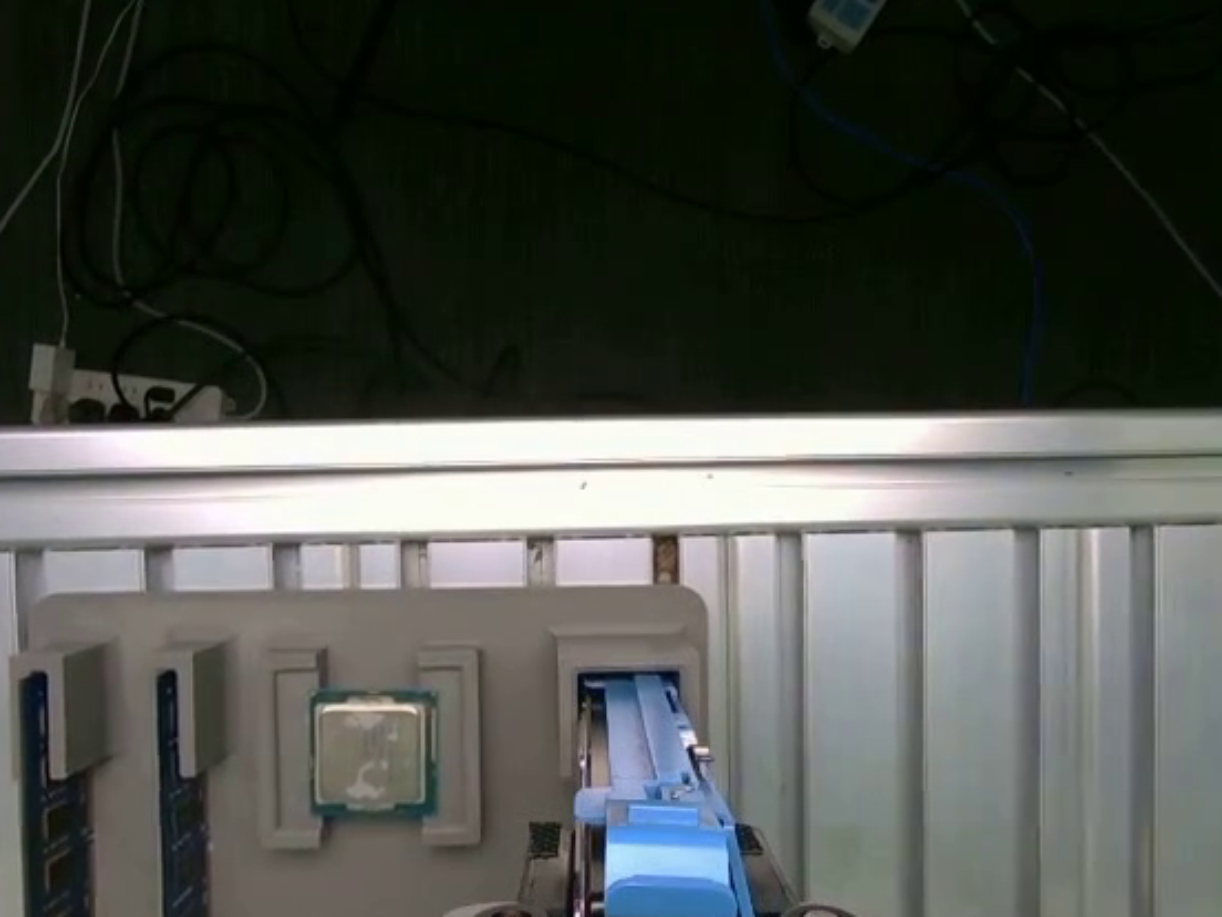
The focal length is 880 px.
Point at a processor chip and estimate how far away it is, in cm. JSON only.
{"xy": [370, 754], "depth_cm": 25.7}
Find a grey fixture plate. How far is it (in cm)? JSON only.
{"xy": [344, 639], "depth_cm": 26.5}
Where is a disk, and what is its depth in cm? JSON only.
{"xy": [645, 740], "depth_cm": 18.0}
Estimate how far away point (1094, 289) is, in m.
1.138
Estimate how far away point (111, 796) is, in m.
0.265
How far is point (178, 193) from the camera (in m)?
1.089
